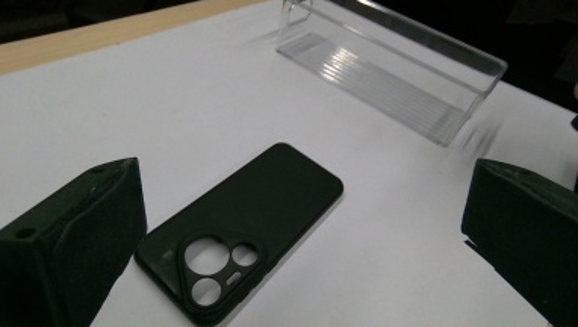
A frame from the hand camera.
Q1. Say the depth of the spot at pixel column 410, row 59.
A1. Depth: 35.0cm.

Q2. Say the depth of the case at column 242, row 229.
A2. Depth: 23.9cm.

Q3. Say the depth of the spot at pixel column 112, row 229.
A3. Depth: 7.3cm.

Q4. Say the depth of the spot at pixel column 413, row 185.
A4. Depth: 31.9cm.

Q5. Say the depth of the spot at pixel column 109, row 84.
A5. Depth: 34.0cm.

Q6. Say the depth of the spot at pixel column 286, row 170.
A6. Depth: 28.7cm.

